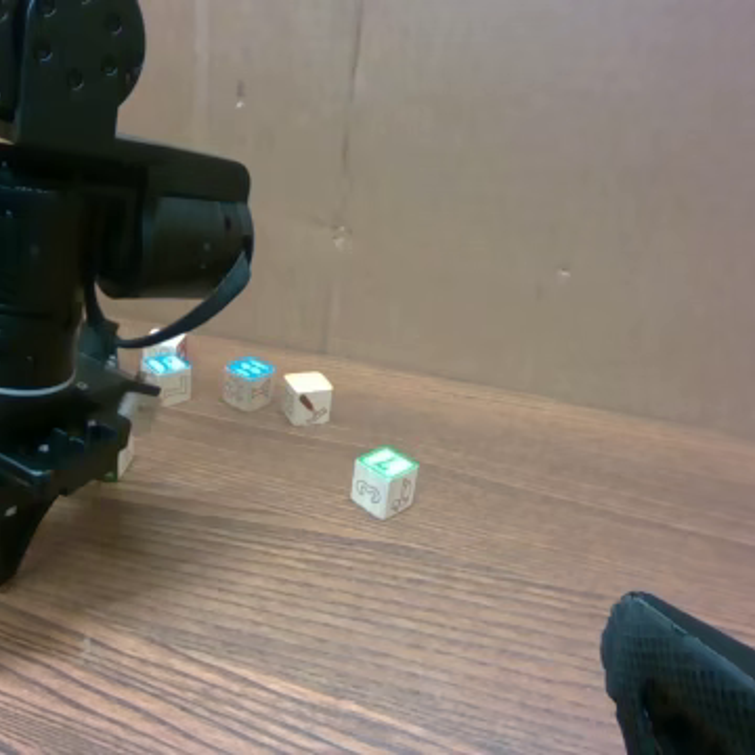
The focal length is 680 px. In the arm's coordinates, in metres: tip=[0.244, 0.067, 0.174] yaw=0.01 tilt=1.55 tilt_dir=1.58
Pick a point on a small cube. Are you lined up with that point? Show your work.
Small cube: at (384, 470)
Going straight down, the gripper lands: below the image
Error right in the image ≈ 0.075 m
Error up in the image ≈ 0.282 m
Image right, in the arm's axes = (cos(yaw), sin(yaw)) = (cos(0.01), sin(0.01)) = (1.000, 0.010)
Image up, in the arm's axes = (-sin(yaw), cos(yaw)) = (-0.010, 1.000)
Move = error right × image right + error up × image up = 0.075 × (1.000, 0.010) + 0.282 × (-0.010, 1.000) = (0.072, 0.283) m
Target = tip + move = (0.244, 0.067) + (0.072, 0.283) = (0.316, 0.350) m
Length of the move = √(0.072² + 0.283²) = 0.292 m
Lined up (within 0.02 m)? 0.292 ≥ 0.02, so no
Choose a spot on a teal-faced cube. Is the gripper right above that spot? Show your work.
Teal-faced cube: at (250, 374)
Going straight down, the gripper lands: below the image
Error right in the image ≈ -0.013 m
Error up in the image ≈ 0.411 m
Image right, in the arm's axes = (cos(yaw), sin(yaw)) = (cos(0.01), sin(0.01)) = (1.000, 0.010)
Image up, in the arm's axes = (-sin(yaw), cos(yaw)) = (-0.010, 1.000)
Move = error right × image right + error up × image up = -0.013 × (1.000, 0.010) + 0.411 × (-0.010, 1.000) = (-0.017, 0.411) m
Target = tip + move = (0.244, 0.067) + (-0.017, 0.411) = (0.227, 0.478) m
Length of the move = √((-0.017)² + 0.411²) = 0.411 m
Lined up (within 0.02 m)? 0.411 ≥ 0.02, so no
